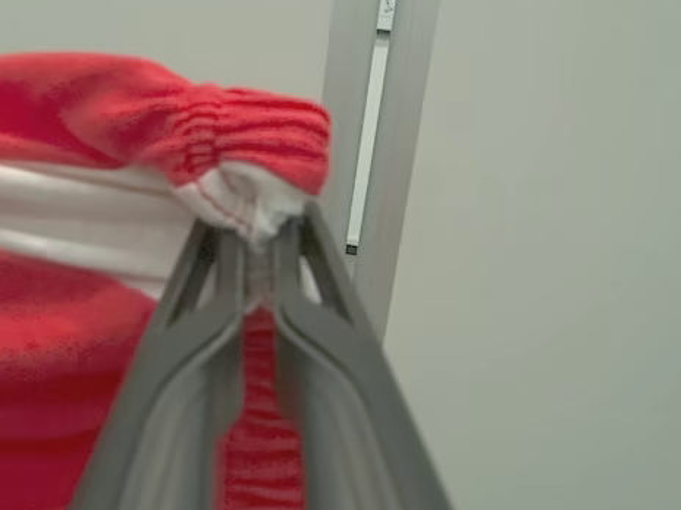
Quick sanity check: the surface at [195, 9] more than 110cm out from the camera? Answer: Nope.
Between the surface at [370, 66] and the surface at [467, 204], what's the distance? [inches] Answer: Approx. 4.4in.
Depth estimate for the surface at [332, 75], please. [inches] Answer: Approx. 18.6in.
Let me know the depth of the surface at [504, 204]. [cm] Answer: Approx. 49.9cm.
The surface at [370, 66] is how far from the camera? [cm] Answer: Approx. 47.0cm.
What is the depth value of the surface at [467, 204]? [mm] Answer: Approx. 499mm.
